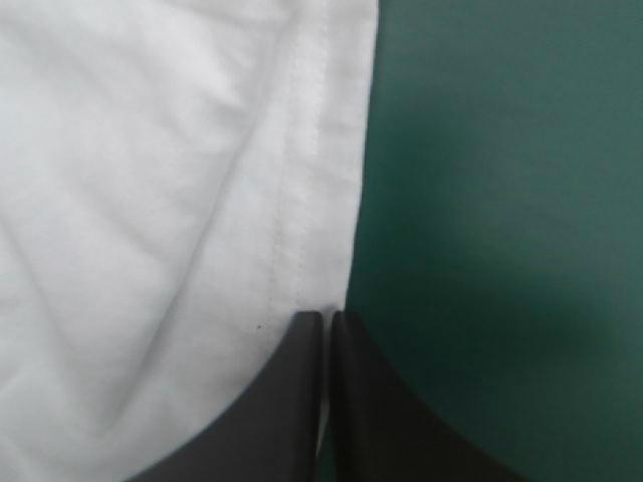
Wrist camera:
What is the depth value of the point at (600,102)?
10.7 cm
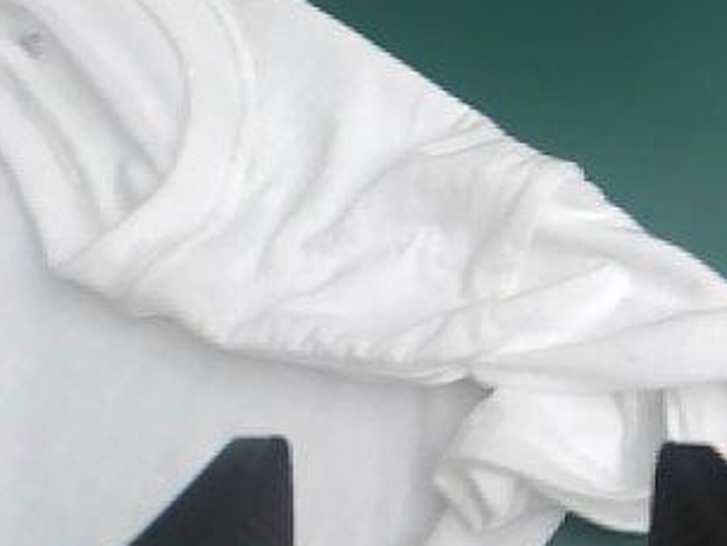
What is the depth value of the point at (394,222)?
39.4 cm
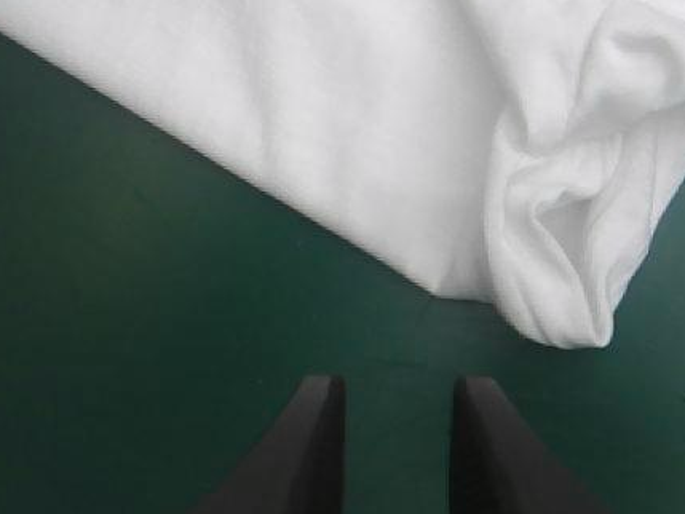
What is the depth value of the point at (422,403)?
22.0 cm
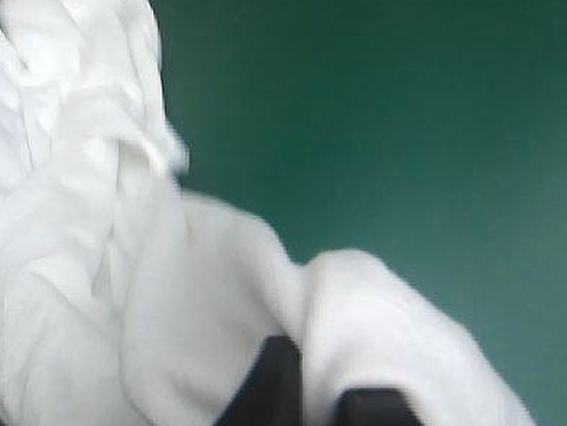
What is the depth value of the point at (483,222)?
46.6 cm
